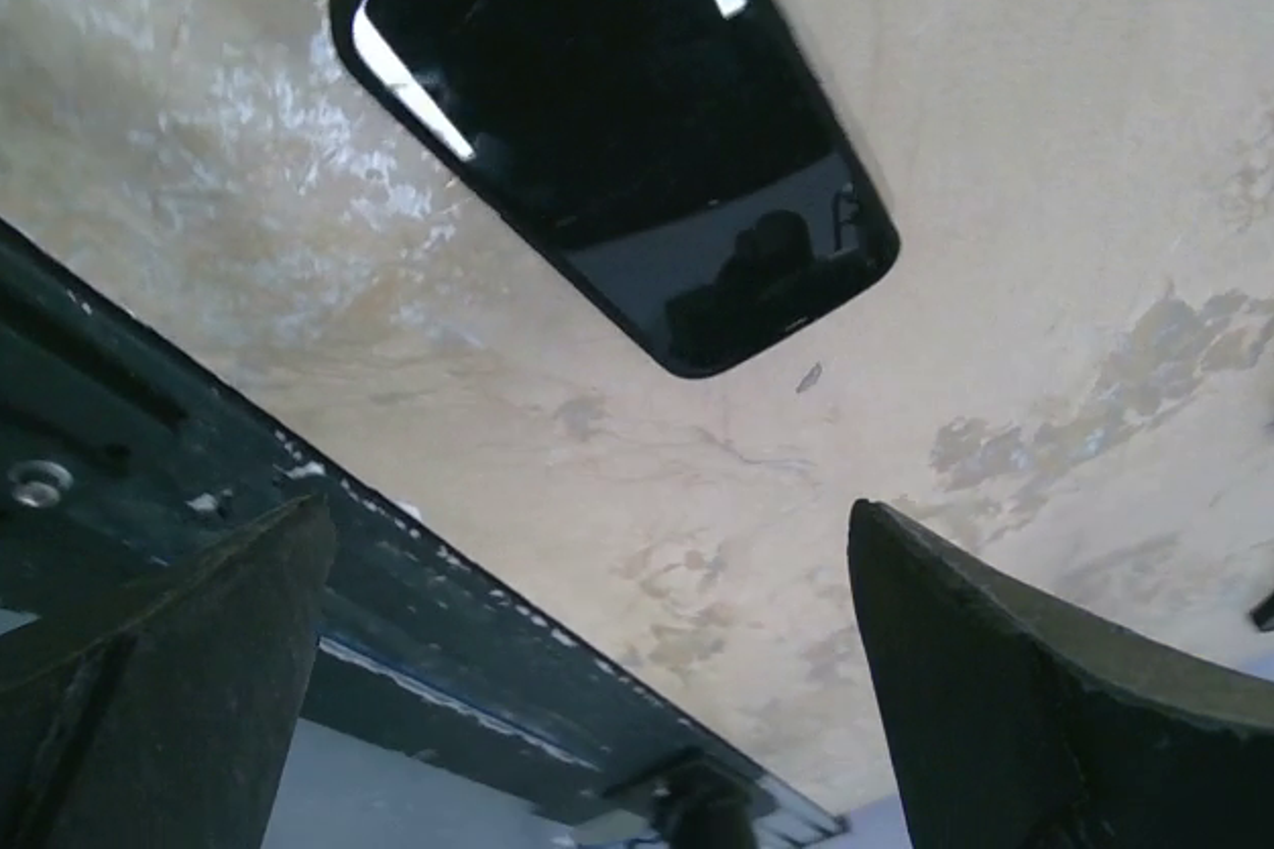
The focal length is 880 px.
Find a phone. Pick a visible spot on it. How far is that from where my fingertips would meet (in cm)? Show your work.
Where the fingertips would meet: at (588, 512), depth ≈ 14.8 cm
Phone: at (566, 35), depth ≈ 17.2 cm
Forward = object depth − fingertip depth = 17.2 − 14.8 = 2.4 cm
Right of the fingertips ≈ -0.6 cm
Down from the fingertips ≈ -9.0 cm
Total distance = √(forward² + right² + down²) = √(2.4² + (-0.6)² + (-9.0)²) = 9.3 cm
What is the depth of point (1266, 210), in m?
0.28
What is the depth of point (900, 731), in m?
0.12
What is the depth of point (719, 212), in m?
0.21
